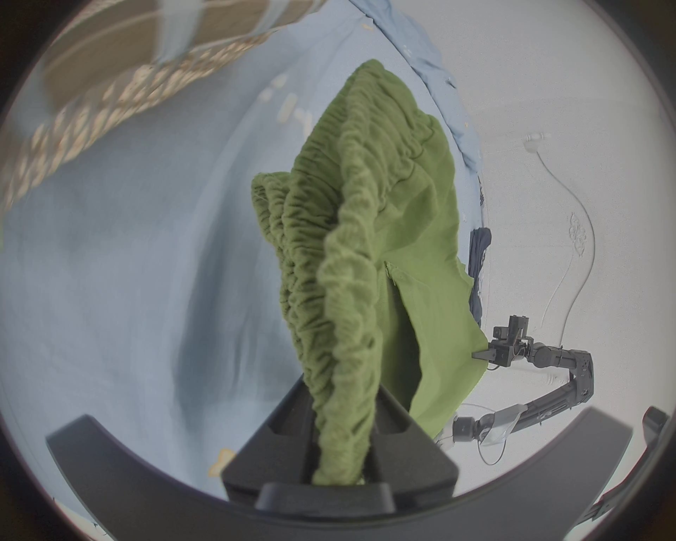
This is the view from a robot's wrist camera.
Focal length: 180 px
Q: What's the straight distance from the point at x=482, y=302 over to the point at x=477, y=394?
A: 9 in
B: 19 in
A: B
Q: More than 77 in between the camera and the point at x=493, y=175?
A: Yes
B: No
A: B
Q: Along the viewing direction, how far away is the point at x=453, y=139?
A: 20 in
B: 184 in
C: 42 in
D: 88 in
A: A
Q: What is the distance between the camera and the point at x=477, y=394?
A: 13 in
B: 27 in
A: B
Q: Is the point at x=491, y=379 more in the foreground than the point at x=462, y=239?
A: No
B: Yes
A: A
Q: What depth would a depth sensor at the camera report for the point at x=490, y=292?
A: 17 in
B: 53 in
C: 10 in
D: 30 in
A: D
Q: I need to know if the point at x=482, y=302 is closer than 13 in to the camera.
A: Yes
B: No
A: B
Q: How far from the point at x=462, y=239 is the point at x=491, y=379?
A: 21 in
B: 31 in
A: B
